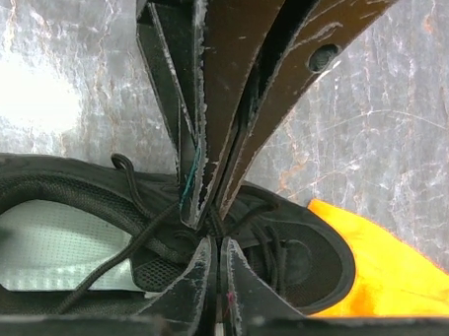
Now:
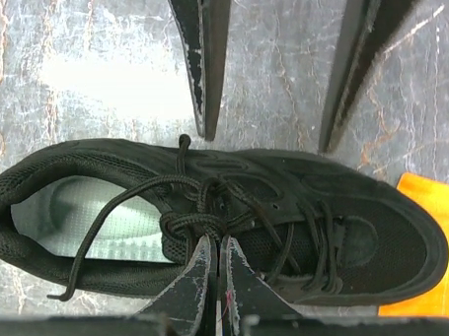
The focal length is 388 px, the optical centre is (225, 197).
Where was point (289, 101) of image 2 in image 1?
hidden
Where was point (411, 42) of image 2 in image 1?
[317, 87]
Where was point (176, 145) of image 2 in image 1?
[111, 165]
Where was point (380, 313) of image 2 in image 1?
hidden
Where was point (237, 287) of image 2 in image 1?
on the gripper
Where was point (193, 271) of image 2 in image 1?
on the gripper
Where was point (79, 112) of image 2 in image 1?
out of view
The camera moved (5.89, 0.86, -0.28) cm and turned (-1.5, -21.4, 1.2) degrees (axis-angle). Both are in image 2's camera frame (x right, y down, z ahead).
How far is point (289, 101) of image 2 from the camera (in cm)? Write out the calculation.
Match in image 1: hidden, so can't triangulate
Estimated depth: about 29.0 cm
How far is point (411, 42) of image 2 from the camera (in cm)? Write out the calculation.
Match in image 1: (317, 87)
Lens distortion: small
Corrected for the turn = (317, 87) rotated by (1.5, 21.4, -1.2) degrees = (493, 50)
Parallax in x = 493 - 411 = 82 px
Pixels from centre = 493 - 225 = 268 px
Depth = (focal length * move right - pixels from centre * move ahead) / parallax = (388 * 5.89 - 268 * (-0.28)) / 82 = (2285.32 - (-75.04)) / 82 = 2360.36 / 82 = 28.8 cm
